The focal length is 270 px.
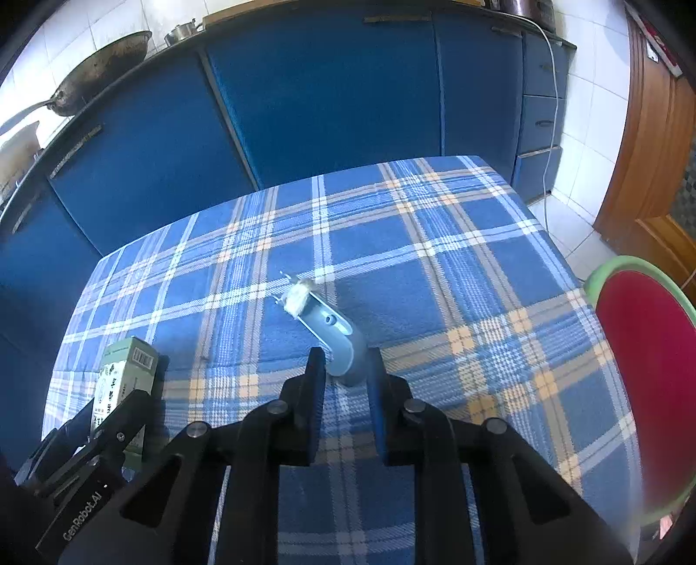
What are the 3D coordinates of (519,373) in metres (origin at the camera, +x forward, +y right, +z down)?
(0.106, 0.085, 0.042)

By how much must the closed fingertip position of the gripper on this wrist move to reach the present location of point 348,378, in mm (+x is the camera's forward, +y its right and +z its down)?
(-4, 0, 8)

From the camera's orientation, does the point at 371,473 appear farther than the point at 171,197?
No

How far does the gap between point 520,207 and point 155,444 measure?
31.2 centimetres

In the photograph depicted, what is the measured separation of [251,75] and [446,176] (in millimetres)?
369

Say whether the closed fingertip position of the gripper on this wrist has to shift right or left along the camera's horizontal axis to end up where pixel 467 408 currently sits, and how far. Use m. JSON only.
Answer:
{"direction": "right", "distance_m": 0.054}

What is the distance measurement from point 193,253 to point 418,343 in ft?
0.698

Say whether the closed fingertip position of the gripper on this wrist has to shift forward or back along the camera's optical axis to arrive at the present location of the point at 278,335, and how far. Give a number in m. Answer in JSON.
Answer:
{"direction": "forward", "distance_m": 0.020}

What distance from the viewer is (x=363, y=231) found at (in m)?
0.188

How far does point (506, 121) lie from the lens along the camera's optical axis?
592mm

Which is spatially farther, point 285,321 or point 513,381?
point 285,321

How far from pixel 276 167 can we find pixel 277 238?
336 millimetres

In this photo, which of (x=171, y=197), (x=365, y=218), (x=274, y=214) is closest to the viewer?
(x=365, y=218)

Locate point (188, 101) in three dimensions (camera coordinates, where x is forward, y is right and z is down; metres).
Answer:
(0.304, -0.260, -0.308)

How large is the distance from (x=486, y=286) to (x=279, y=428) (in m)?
0.130

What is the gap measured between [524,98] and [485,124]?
225 mm

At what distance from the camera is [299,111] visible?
403mm

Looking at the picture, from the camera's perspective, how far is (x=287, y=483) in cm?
9.7

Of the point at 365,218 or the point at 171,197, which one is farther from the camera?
the point at 171,197

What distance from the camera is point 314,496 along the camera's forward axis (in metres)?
0.092

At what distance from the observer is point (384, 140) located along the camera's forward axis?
516mm

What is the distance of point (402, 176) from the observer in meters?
0.226

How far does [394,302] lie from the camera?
0.147 meters

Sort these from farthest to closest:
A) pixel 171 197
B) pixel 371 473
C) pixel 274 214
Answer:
pixel 171 197
pixel 274 214
pixel 371 473

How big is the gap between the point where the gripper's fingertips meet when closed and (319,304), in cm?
3.4

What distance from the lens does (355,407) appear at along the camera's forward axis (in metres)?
0.116

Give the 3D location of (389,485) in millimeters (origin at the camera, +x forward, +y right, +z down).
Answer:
(90, 19, 85)
